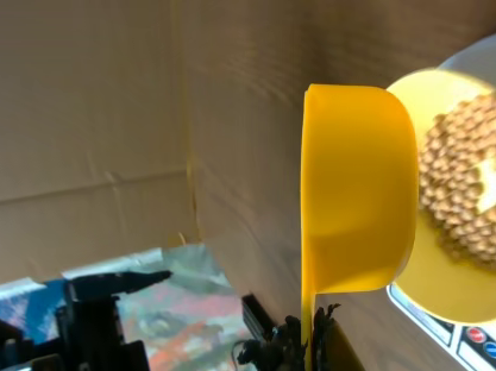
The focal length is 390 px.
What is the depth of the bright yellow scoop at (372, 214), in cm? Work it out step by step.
True span ≈ 3.1 cm
Opposite edges: (301, 214), (414, 214)
Apparent span = 414 − 301 = 113 px
Depth = focal length × true span ÷ apparent span = 390 × 3.1 ÷ 113 = 10.7 cm
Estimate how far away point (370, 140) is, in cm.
10.4
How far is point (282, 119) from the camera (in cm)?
47.1
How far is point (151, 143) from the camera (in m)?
0.885
